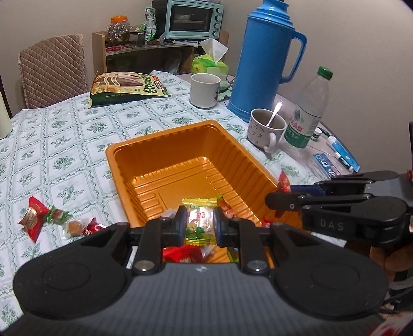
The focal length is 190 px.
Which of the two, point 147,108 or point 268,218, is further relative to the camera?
point 147,108

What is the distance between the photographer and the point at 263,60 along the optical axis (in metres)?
0.40

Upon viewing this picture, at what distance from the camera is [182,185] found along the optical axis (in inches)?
12.97

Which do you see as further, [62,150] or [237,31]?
[237,31]

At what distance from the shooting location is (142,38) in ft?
3.10

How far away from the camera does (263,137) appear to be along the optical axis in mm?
397

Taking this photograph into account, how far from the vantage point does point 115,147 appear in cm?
28.3

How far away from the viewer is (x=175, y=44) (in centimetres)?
102.4

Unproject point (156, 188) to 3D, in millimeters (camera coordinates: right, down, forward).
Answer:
(-74, 43, 317)

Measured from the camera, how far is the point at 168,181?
0.33m

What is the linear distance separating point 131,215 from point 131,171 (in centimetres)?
12.1

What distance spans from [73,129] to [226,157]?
37.7 centimetres

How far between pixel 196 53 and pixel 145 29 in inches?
16.13

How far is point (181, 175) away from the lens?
0.34m

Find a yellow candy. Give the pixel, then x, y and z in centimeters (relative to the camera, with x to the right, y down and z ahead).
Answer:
[199, 222], at (-0.1, 4.4, 13.8)

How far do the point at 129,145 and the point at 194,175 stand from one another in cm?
12.7

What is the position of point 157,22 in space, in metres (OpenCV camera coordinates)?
(-0.295, -0.950, 1.021)

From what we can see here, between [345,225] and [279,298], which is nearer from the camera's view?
[279,298]

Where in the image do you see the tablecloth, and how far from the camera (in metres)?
[65,144], 0.362 metres
